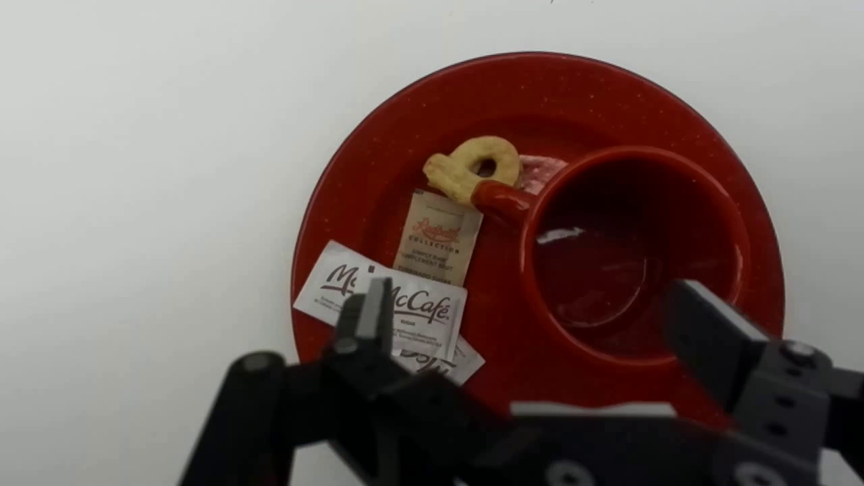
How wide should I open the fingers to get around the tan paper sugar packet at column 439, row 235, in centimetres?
Roughly 4.2 cm
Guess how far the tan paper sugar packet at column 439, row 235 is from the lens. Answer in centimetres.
Roughly 28.0 cm
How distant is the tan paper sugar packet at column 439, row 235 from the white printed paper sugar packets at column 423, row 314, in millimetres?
Roughly 45 mm
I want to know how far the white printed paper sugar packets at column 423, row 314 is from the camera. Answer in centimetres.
Roughly 26.8 cm
